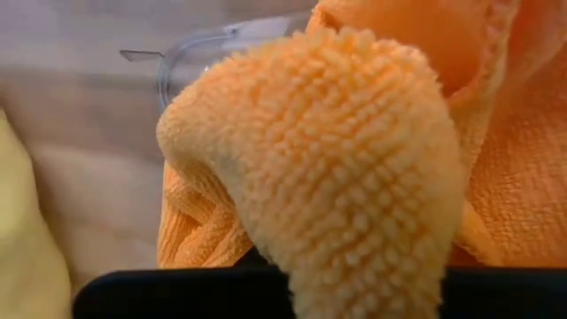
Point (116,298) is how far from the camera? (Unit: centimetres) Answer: 4 cm
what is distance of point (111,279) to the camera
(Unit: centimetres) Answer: 3 cm
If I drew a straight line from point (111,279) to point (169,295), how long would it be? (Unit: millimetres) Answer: 7 mm
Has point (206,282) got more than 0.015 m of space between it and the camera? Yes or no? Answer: yes
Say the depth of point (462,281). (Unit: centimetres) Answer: 4 cm
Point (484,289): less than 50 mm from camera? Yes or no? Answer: yes
